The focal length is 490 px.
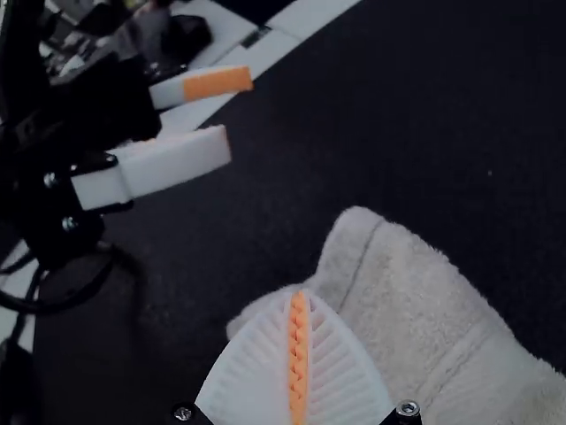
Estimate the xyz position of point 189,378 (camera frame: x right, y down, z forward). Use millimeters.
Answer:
(-62, 97, 285)

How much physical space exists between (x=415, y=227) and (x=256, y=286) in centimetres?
10.5

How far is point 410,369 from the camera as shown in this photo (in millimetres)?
127

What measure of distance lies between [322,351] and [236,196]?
0.294 metres

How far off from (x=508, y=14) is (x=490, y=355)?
1.001 ft

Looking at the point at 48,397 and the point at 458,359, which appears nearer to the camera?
the point at 458,359

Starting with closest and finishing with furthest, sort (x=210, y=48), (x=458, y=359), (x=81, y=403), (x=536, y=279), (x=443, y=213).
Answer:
1. (x=458, y=359)
2. (x=536, y=279)
3. (x=443, y=213)
4. (x=81, y=403)
5. (x=210, y=48)

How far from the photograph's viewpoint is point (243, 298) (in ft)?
0.987

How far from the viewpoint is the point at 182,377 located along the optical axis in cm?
28.9

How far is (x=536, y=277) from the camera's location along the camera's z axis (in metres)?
0.189

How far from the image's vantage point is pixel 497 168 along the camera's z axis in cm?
24.0

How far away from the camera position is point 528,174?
0.735 feet

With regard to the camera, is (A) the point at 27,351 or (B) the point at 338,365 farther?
(A) the point at 27,351

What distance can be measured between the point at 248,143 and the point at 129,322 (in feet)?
0.599

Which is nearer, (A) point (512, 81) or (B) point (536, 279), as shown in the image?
(B) point (536, 279)

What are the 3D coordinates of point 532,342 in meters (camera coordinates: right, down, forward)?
(0.100, 0.050, 0.172)

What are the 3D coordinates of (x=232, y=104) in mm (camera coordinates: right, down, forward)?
(-59, -121, 495)

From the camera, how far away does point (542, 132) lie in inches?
9.18

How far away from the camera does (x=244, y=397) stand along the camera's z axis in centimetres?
8.4

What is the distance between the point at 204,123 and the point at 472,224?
1.158 ft

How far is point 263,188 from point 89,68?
16.8 centimetres

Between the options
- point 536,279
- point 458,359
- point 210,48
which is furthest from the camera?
point 210,48

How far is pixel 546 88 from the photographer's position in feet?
0.819
